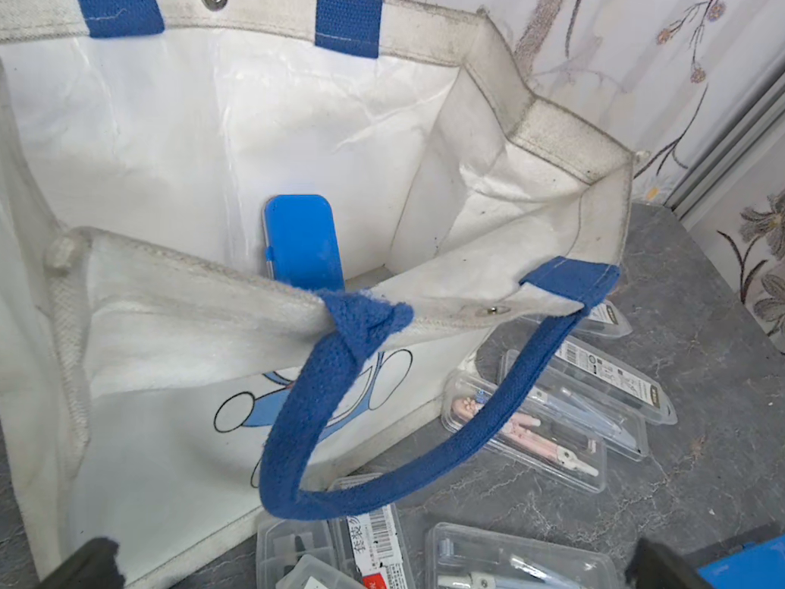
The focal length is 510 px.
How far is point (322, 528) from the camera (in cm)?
29.9
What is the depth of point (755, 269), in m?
0.714
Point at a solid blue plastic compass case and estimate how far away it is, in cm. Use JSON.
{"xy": [299, 241], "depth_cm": 33.5}
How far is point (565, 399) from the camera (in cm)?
43.0
